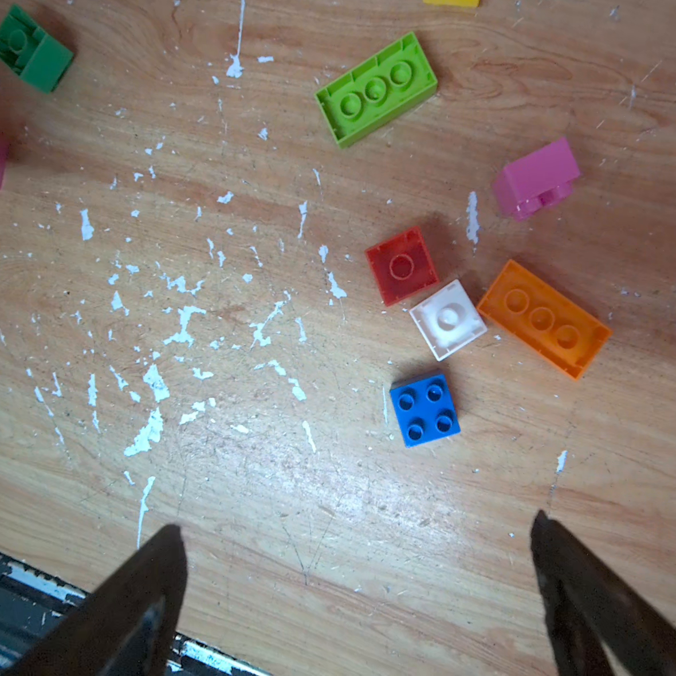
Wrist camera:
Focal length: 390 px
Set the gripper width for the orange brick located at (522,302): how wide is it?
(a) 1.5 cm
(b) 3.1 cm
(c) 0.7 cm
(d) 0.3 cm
(b) 3.1 cm
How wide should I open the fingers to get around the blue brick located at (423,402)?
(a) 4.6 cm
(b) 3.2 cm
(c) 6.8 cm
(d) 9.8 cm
(b) 3.2 cm
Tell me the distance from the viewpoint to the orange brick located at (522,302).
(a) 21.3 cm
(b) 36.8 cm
(a) 21.3 cm
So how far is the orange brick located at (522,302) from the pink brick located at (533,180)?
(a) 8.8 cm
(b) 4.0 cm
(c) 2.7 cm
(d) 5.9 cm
(d) 5.9 cm
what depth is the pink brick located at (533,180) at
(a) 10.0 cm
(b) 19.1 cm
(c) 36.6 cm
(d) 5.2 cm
(b) 19.1 cm
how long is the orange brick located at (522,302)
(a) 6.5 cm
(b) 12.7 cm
(a) 6.5 cm
